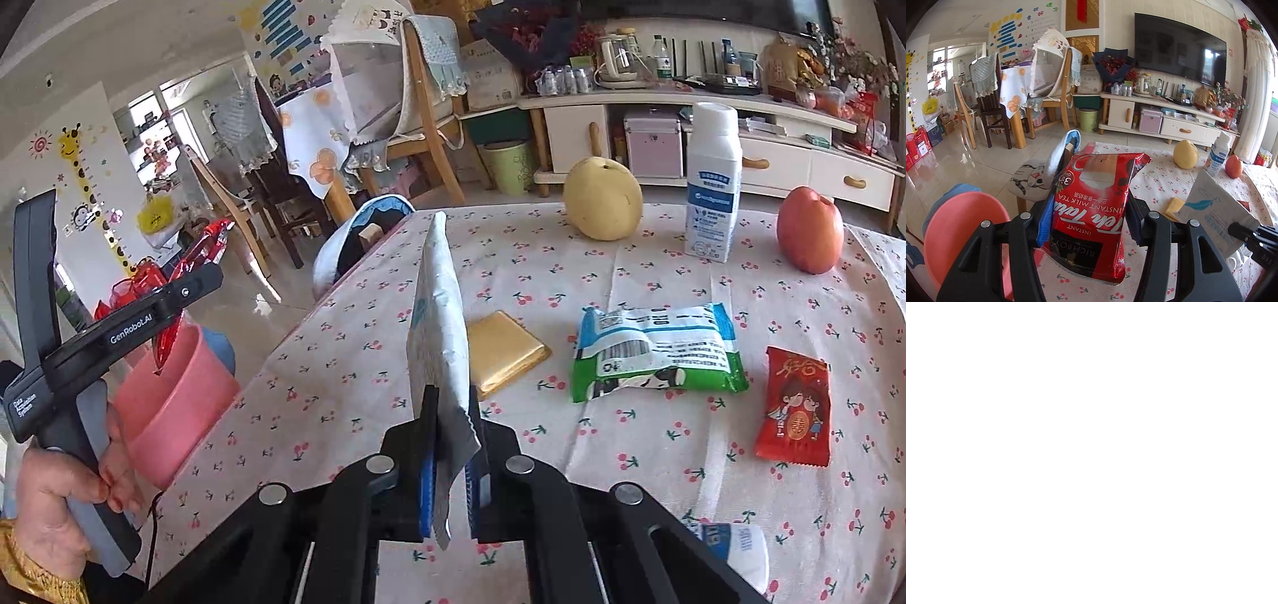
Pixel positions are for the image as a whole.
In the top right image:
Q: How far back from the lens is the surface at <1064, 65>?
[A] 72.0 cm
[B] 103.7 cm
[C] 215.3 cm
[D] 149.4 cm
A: [B] 103.7 cm
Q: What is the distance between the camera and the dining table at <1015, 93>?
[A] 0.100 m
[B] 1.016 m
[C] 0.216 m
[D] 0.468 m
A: [B] 1.016 m
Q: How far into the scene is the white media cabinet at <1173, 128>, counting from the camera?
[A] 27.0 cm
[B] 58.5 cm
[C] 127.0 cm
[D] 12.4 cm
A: [C] 127.0 cm
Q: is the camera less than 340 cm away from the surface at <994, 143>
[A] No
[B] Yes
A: [B] Yes
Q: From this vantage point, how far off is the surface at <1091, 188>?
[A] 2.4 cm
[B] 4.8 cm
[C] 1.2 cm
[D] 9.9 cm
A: [D] 9.9 cm
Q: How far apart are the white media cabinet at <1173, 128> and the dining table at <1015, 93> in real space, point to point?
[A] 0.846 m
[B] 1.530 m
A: [B] 1.530 m
